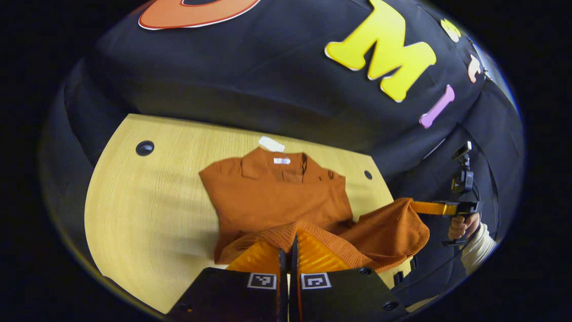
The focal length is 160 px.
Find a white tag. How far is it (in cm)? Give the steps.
Pixel: (274, 147)
Edges: (260, 139), (283, 151)
Apparent size = √((283 - 260)² + (151 - 139)²) = 26 px
Real size ≈ 9.0 cm
Depth = focal length × real size / apparent size = 160 × 9.0 / 26 = 55.4 cm
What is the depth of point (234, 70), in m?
0.290
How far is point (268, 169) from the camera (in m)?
0.455
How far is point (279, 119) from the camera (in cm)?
47.9
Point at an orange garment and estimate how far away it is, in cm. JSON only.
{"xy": [274, 198], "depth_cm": 38.9}
